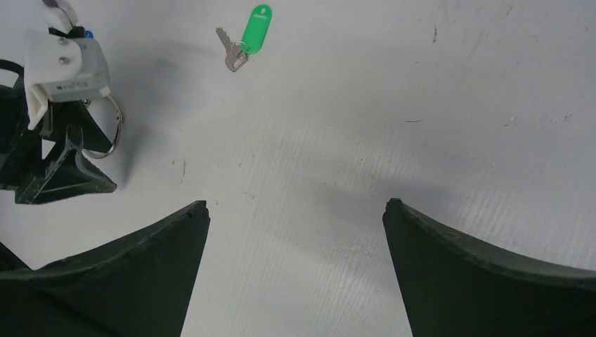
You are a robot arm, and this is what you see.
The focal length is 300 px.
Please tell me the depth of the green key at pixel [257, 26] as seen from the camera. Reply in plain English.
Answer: That's 287 mm.
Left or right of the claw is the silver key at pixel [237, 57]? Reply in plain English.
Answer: Hmm, left.
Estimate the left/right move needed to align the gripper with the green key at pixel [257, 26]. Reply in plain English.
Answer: It's 38 mm left.
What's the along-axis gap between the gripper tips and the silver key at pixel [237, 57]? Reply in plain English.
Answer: Still 197 mm.
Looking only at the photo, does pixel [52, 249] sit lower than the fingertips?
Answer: Yes.
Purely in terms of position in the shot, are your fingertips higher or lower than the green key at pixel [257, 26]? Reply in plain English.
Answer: The fingertips are lower in the shot.
